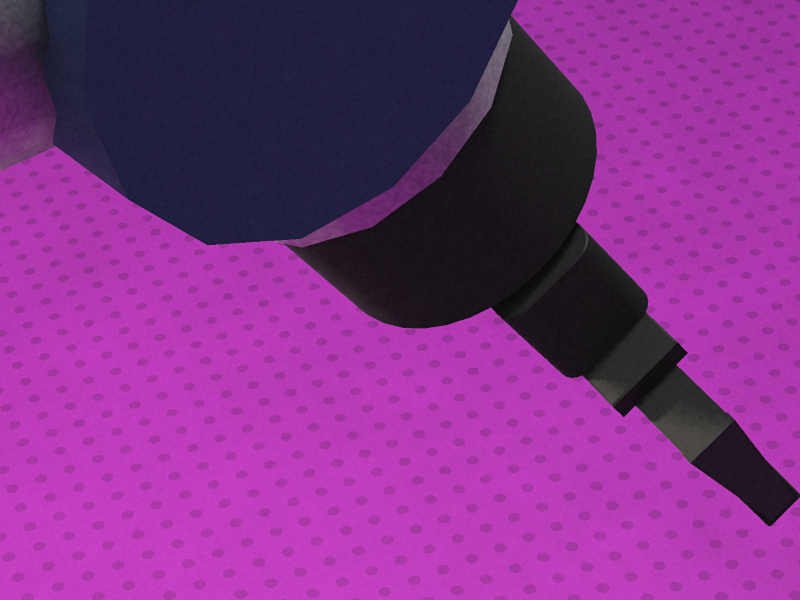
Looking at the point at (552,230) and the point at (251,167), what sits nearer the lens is the point at (251,167).
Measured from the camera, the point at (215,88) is 35.9 centimeters away.
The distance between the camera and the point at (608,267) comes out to 45.8 centimeters.
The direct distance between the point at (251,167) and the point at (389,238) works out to 6.4 centimeters.
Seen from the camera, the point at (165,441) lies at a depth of 109.6 centimeters.
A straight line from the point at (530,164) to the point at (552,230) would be 1.7 centimeters long.
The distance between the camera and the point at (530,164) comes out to 43.8 centimeters.
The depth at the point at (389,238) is 43.2 centimeters.
